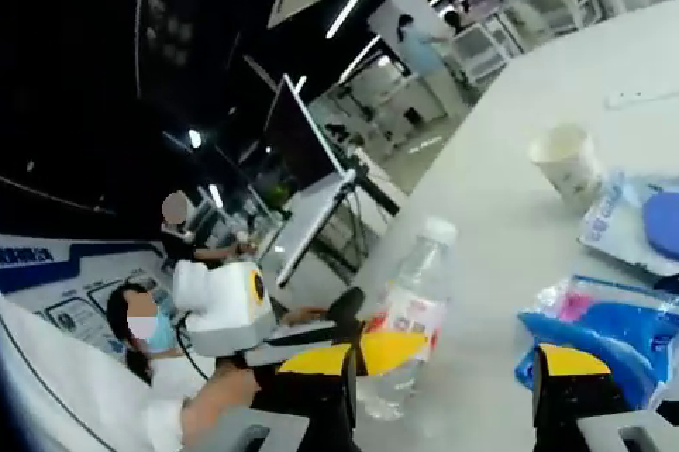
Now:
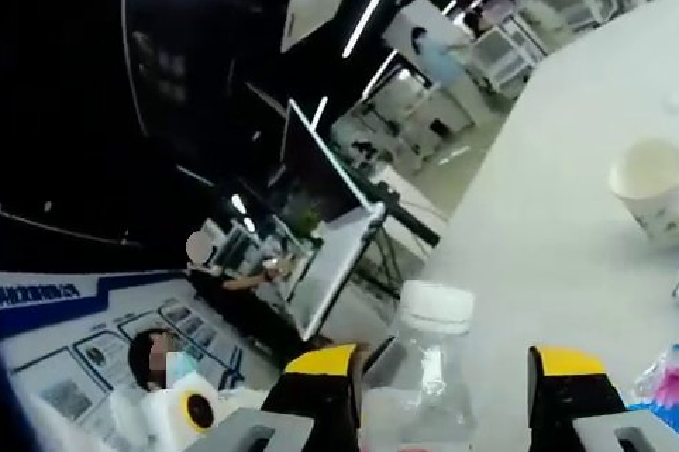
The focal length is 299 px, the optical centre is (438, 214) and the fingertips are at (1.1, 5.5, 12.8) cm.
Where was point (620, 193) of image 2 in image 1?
[535, 160]
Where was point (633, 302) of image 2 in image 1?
[546, 249]
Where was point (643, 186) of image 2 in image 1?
[556, 157]
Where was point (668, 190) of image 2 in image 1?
[568, 158]
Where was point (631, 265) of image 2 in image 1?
[550, 223]
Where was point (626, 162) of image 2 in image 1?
[548, 140]
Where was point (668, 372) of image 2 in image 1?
[568, 296]
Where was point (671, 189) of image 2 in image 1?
[570, 157]
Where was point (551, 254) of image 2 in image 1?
[489, 215]
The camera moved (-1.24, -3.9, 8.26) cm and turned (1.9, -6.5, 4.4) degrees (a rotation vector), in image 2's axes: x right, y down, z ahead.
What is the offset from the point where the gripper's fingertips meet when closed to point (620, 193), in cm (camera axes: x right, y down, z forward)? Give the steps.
Same point in image 1: (535, 160)
Lens distortion: too large to triangulate
Depth: about 20.3 cm
Right of the camera: about 14.3 cm
Down from the camera: about -1.6 cm
Offset = (right, down, depth) - fingertips = (14.3, -1.6, 20.3) - (1.1, 5.5, 12.8) = (13.2, -7.1, 7.5) cm
Between the fingers? no
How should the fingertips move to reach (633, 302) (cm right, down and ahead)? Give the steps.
Same point in image 1: (546, 249)
Lens distortion: too large to triangulate
Depth: about 21.3 cm
Right of the camera: about 17.1 cm
Down from the camera: about 7.7 cm
Offset = (right, down, depth) - fingertips = (17.1, 7.7, 21.3) - (1.1, 5.5, 12.8) = (16.0, 2.2, 8.5) cm
Between the fingers? no
